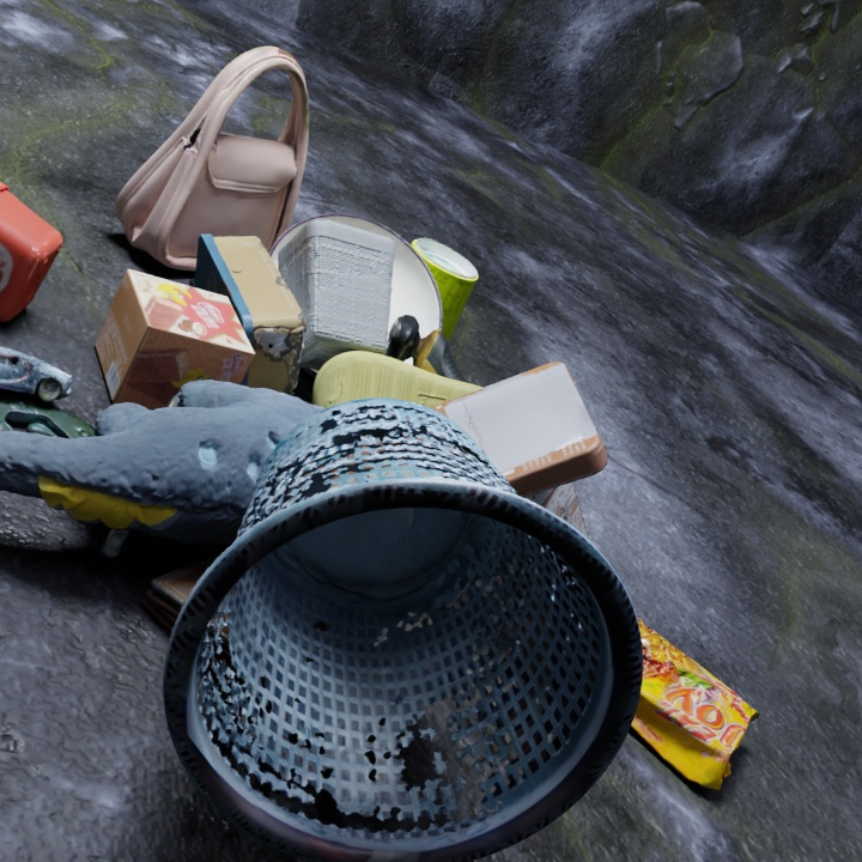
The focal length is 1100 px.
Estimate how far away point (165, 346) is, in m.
0.857
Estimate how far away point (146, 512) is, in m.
0.762
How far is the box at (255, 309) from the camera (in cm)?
100.0
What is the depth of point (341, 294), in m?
0.974
